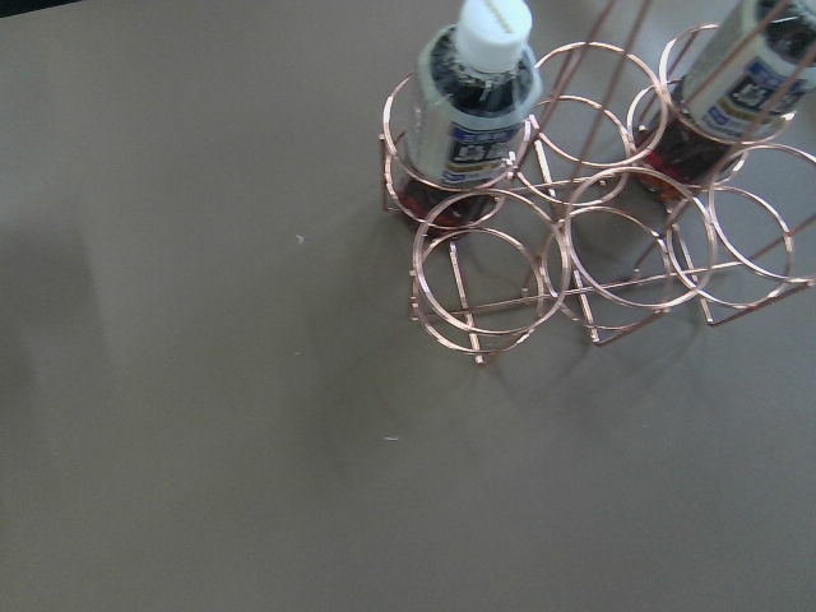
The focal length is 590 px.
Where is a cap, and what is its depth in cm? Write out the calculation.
Location: (491, 35)
Edges: (454, 36), (528, 36)
Apparent size = 528 - 454 = 74 px
Physical size ≈ 3.1 cm
Distance from the camera = focal length · physical size / apparent size = 590 · 3.1 / 74 = 24.7 cm
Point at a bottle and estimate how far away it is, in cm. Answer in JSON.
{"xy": [477, 79], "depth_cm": 27.0}
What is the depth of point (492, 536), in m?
0.398
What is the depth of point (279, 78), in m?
0.484
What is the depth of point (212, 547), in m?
0.390
